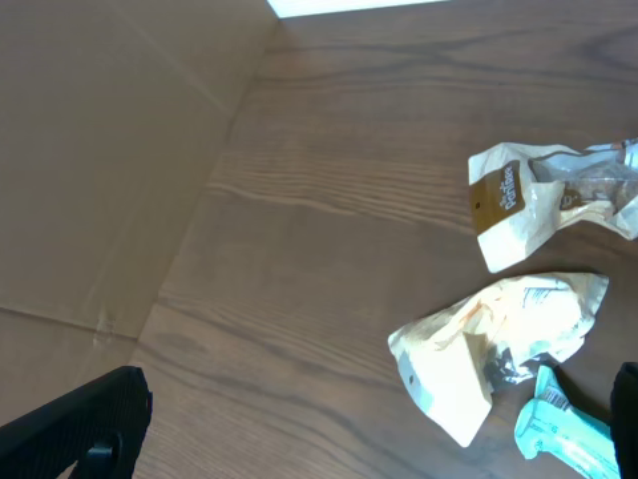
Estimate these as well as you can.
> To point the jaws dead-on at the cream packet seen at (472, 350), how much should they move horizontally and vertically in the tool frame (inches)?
right: 4.1 inches / down: 7.1 inches
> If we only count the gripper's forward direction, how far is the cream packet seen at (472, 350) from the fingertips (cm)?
around 22.7 centimetres
